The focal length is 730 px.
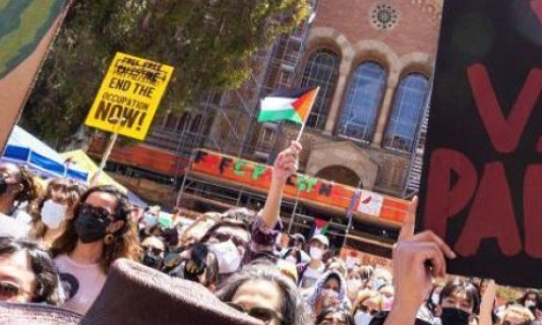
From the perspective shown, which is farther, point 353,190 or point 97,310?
point 353,190

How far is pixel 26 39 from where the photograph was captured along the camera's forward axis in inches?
56.7

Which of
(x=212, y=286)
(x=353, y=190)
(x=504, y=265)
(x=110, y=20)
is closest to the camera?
(x=504, y=265)

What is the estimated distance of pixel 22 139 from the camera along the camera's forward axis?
429 inches

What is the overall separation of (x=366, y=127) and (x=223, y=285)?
100ft

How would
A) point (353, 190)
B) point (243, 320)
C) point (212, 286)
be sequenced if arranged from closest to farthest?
point (243, 320)
point (212, 286)
point (353, 190)

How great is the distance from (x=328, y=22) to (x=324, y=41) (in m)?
0.87

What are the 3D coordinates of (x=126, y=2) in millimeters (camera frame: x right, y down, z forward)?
(-3730, -4170, 18989)

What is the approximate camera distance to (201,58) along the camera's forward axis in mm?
20814

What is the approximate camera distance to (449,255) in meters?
1.87

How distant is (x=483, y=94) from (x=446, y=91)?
10cm

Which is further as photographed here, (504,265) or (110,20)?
(110,20)

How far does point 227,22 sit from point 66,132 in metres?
5.41

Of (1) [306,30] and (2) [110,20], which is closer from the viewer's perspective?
(2) [110,20]

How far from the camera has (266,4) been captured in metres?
21.1

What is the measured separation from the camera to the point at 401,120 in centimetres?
3311

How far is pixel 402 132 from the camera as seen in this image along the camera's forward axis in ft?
108

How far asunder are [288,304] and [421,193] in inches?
43.8

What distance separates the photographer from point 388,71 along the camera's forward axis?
109 ft

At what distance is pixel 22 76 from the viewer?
1411mm

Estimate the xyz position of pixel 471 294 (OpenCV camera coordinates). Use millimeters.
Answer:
(1427, 933, 5160)

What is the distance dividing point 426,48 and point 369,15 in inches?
120

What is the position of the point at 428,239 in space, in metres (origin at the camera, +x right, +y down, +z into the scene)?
(0.41, 0.20, 1.88)
